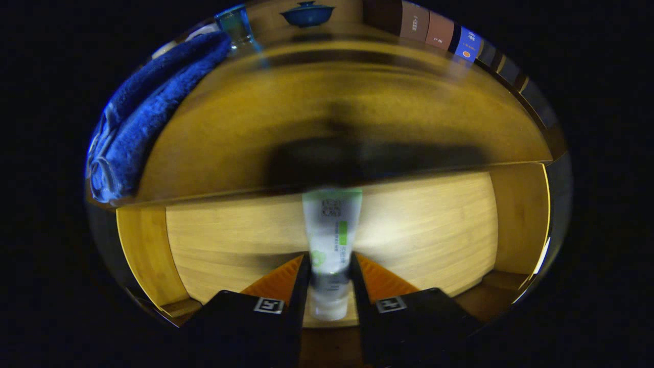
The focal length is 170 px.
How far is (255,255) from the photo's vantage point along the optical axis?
142 mm

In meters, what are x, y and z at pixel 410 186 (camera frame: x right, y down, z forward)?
(0.072, -0.004, 0.140)

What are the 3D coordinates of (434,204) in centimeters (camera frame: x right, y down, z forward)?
(10.2, 1.6, 14.2)

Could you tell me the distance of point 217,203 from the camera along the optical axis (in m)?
0.141

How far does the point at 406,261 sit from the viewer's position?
13.9 centimetres

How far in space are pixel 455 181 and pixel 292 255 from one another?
18.3cm

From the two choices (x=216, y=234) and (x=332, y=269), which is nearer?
(x=332, y=269)

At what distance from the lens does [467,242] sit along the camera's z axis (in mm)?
137

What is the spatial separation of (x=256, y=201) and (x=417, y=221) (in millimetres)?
151

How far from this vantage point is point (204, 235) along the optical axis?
148 millimetres

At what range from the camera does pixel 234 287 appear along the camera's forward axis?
14.0 cm

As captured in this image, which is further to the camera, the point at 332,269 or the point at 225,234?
the point at 225,234

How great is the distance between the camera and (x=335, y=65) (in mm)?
99

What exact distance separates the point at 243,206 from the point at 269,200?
28 millimetres

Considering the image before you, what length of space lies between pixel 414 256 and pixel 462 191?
0.094 meters

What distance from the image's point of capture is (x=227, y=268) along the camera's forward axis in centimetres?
14.4

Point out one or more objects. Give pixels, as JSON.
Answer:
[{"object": "blue lidded bowl", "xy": [307, 13]}, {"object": "white tube", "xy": [331, 240]}, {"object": "clear glass", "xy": [236, 24]}]
